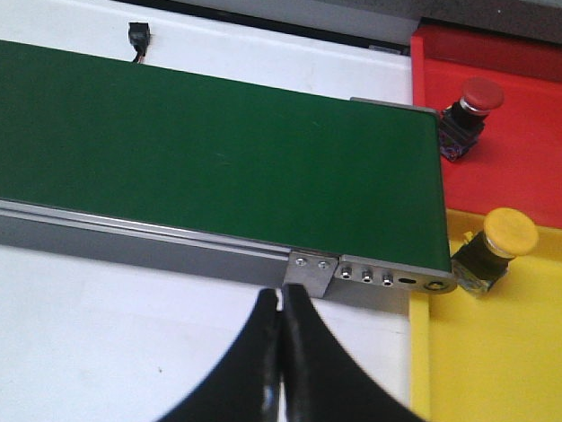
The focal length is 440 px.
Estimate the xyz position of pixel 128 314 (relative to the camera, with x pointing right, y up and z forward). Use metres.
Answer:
(-0.112, -0.076, 0.330)

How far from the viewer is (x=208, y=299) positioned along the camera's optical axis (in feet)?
1.12

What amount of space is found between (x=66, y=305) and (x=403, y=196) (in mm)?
260

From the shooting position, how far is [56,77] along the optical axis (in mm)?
353

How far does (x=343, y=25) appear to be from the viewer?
20.50 inches

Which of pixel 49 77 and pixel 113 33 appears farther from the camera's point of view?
pixel 113 33

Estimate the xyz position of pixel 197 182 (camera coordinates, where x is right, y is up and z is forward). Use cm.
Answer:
(-6.0, 2.0, 31.4)

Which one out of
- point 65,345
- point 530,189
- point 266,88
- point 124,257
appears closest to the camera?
point 65,345

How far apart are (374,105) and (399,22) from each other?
19.0 centimetres

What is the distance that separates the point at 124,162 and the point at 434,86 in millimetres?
355

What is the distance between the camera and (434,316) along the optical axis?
351 millimetres

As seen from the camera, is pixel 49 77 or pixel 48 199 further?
pixel 49 77

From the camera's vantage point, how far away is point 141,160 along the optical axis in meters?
0.32

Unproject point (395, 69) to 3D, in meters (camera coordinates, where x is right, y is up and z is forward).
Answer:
(0.132, 0.164, 0.511)

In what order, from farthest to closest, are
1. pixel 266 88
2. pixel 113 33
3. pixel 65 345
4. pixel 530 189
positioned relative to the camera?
pixel 113 33, pixel 530 189, pixel 266 88, pixel 65 345

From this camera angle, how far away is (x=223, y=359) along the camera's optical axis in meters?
0.08

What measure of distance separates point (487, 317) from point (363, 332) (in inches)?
4.02

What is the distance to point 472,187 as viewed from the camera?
425 millimetres

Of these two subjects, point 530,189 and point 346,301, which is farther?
point 530,189

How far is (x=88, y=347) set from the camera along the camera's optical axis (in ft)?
1.03

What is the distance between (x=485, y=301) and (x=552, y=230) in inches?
3.28

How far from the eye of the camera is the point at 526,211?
41.3 cm

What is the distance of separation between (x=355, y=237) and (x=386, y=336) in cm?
9.0
